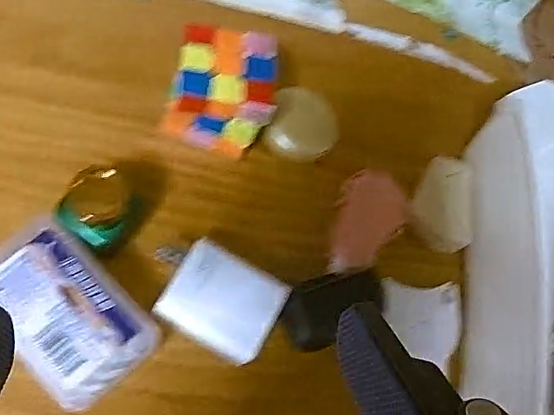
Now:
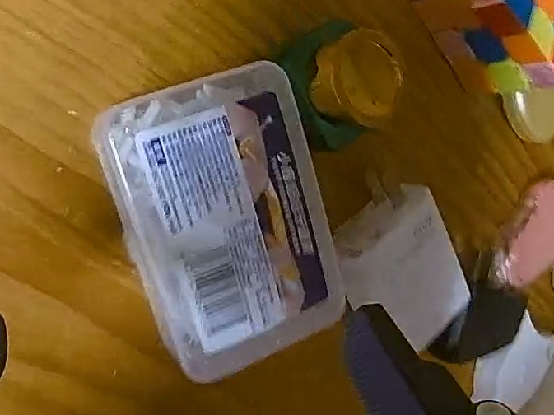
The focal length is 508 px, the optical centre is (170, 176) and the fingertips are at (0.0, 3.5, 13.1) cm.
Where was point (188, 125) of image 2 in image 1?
[7, 265]
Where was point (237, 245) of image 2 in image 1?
[59, 319]
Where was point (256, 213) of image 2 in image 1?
[63, 297]
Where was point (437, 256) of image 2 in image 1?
[230, 277]
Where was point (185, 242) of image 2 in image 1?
[28, 328]
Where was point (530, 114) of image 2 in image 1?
[299, 141]
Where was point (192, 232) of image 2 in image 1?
[29, 321]
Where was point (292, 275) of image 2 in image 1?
[105, 325]
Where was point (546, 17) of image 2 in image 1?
[228, 78]
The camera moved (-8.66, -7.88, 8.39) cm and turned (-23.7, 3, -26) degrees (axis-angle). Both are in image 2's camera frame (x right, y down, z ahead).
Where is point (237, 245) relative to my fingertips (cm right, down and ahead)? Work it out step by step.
In image 1: (59, 319)
Lens distortion: small
Corrected for the turn = (59, 319) rotated by (23.7, -3, 26) degrees = (28, 43)
Disparity in x = 28 - 237 = -209 px
Pixels from centre = 28 - 170 = -142 px
Depth = (focal length * move right - pixels from centre * move ahead) / disparity = (508 * (-8.66) - (-142) * 8.39) / (-209) = (-4399.28 - (-1191.38)) / (-209) = -3207.9 / (-209) = 15.3 cm
Right of the camera = (x - centre x) * depth / focal length = (237 - 170) * 15.3 / 508 = 2.0 cm
Down from the camera = (y - centre y) * depth / focal length = (245 - 176) * 15.3 / 508 = 2.1 cm
Offset = (right, down, depth) - fingertips = (2.0, 2.1, 15.3) - (0.0, 3.5, 13.1) = (2.0, -1.4, 2.2) cm
Would closing now pinch that exact spot? no
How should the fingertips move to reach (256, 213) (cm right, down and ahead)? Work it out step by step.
In image 1: (63, 297)
Lens distortion: small
Corrected for the turn = (63, 297) rotated by (23.7, -3, 26) degrees = (39, 24)
Disparity in x = 39 - 256 = -217 px
Pixels from centre = 39 - 170 = -131 px
Depth = (focal length * move right - pixels from centre * move ahead) / disparity = (508 * (-8.66) - (-131) * 8.39) / (-217) = (-4399.28 - (-1099.09)) / (-217) = -3300.19 / (-217) = 15.2 cm
Right of the camera = (x - centre x) * depth / focal length = (256 - 170) * 15.2 / 508 = 2.6 cm
Down from the camera = (y - centre y) * depth / focal length = (213 - 176) * 15.2 / 508 = 1.1 cm
Offset = (right, down, depth) - fingertips = (2.6, 1.1, 15.2) - (0.0, 3.5, 13.1) = (2.6, -2.4, 2.1) cm
Would closing now pinch that exact spot? no
